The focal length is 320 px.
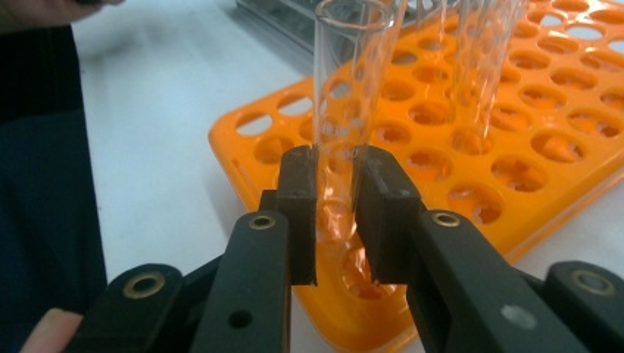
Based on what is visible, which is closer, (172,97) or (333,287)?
(333,287)

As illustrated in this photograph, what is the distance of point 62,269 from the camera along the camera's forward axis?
0.24m

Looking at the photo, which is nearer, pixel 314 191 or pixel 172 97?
pixel 314 191

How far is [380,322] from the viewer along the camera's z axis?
88mm

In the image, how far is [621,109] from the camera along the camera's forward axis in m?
0.14

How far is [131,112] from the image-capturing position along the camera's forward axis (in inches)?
10.14

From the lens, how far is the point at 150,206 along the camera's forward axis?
190 millimetres

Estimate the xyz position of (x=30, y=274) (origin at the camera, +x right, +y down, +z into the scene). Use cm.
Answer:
(-20.7, 7.2, 23.4)

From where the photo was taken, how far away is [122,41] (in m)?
0.34

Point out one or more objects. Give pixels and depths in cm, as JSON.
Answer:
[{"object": "orange rack", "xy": [514, 138], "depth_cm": 12.8}]

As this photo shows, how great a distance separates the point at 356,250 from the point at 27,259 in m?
0.27

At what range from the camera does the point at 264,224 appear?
76 millimetres

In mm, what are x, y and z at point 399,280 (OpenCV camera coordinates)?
(23, 27, 83)

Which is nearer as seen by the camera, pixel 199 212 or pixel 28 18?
pixel 199 212

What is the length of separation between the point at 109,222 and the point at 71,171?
0.14 metres

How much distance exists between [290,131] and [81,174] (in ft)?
0.77

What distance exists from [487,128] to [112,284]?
0.460 feet

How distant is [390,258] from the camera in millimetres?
80
